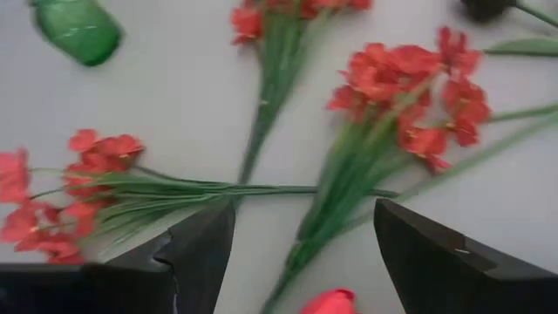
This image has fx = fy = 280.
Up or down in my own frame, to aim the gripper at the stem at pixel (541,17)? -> up
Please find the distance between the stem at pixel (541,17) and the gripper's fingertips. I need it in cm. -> 23.8 centimetres
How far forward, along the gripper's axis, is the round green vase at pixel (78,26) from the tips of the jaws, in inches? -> 8.5 inches
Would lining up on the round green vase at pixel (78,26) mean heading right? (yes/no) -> no
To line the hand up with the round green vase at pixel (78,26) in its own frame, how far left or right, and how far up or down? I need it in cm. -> left by 21.7 centimetres, up by 8.2 centimetres
